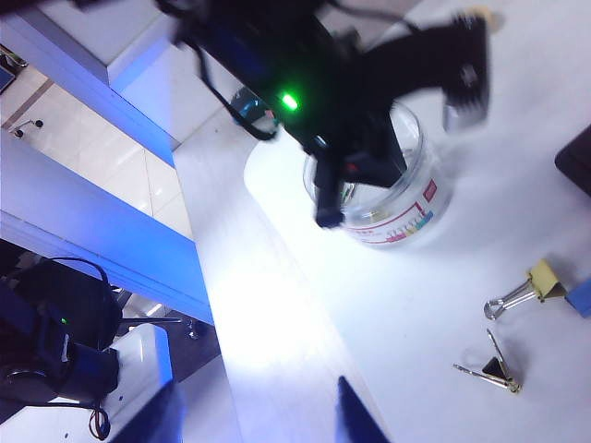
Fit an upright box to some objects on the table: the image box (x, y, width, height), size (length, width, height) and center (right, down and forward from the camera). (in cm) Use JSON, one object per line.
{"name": "black binder clip", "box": [453, 329, 68, 64], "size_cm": [2.7, 2.4, 2.4], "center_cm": [11.9, 8.8, 24.5]}
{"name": "yellow binder clip", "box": [484, 259, 83, 61], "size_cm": [4.7, 2.2, 1.8], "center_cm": [13.9, 4.6, 25.9]}

